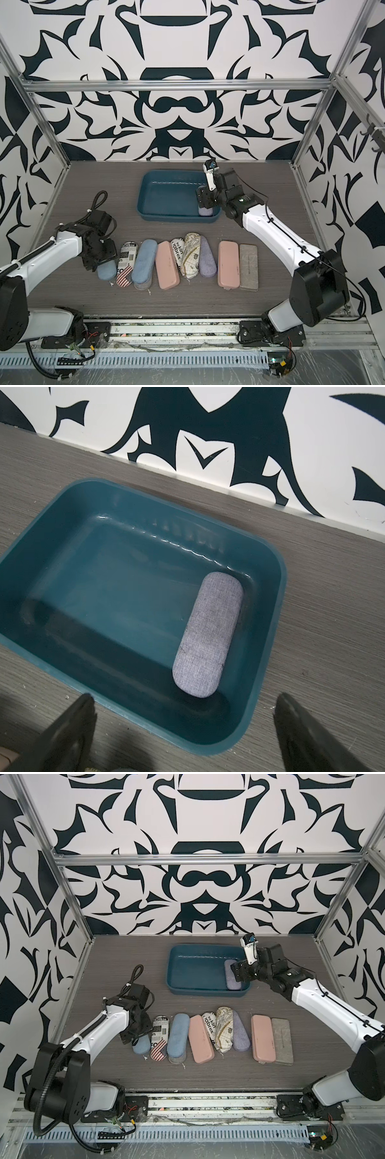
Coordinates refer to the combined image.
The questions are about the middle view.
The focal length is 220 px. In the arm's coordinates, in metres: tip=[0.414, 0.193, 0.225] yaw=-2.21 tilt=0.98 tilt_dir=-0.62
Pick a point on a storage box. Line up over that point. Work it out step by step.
Storage box: at (125, 603)
Going straight down, the gripper lands at: (193, 708)
Offset right in the image ~ -0.102 m
Offset up in the image ~ 0.129 m
Image right, in the arm's axes = (cos(yaw), sin(yaw)) = (cos(-2.21), sin(-2.21)) = (-0.597, -0.803)
Image up, in the arm's axes = (-sin(yaw), cos(yaw)) = (0.803, -0.597)
Move = offset right * image right + offset up * image up = -0.102 * (-0.597, -0.803) + 0.129 * (0.803, -0.597) = (0.164, 0.005) m
Goal = tip + move = (0.414, 0.193) + (0.164, 0.005) = (0.578, 0.198) m
Length of the move = sqrt(0.164**2 + 0.005**2) = 0.164 m
Lined up before moving (within 0.02 m)? 0.164 >= 0.02, so no
